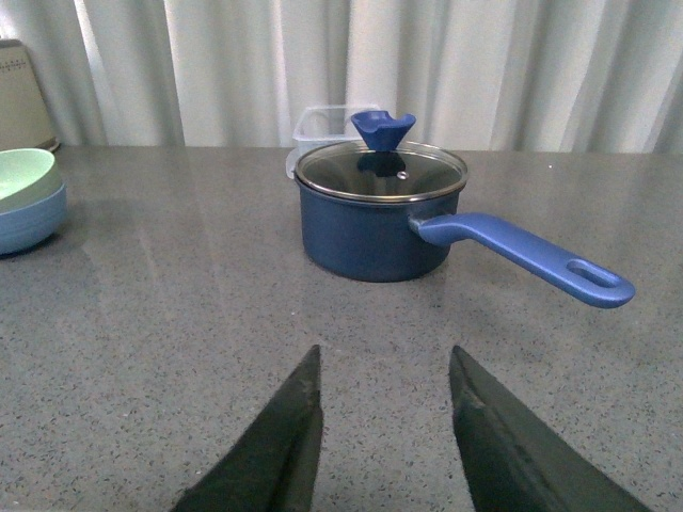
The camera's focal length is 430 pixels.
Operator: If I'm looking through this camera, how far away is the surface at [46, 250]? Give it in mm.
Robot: Looks like 452 millimetres.
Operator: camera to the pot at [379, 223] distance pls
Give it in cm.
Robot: Its depth is about 36.1 centimetres.
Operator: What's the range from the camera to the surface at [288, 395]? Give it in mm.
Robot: 80 millimetres or so.
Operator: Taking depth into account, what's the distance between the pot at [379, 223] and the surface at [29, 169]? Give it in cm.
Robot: About 43.0 centimetres.
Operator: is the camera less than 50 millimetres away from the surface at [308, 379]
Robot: no
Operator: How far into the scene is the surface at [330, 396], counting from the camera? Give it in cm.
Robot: It's 28.3 centimetres away.
